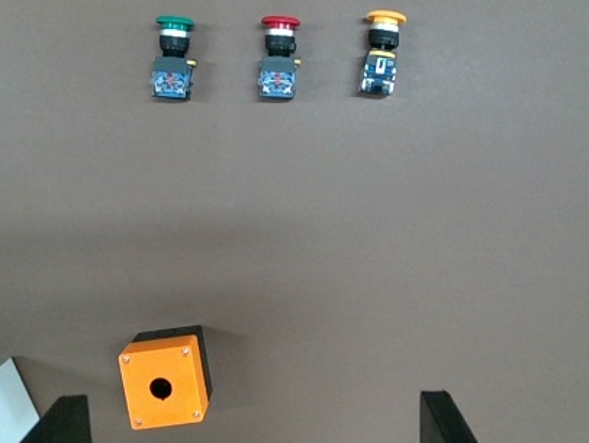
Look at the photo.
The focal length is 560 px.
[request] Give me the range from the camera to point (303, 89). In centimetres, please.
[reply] ~56.7 centimetres
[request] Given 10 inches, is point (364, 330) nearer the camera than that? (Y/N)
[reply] N
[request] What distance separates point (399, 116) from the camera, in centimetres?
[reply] ~57.1 centimetres
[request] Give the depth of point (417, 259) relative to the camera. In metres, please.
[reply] ~0.592 metres
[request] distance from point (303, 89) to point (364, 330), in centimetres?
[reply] ~26.1 centimetres
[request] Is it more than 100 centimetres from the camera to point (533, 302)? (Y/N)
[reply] N
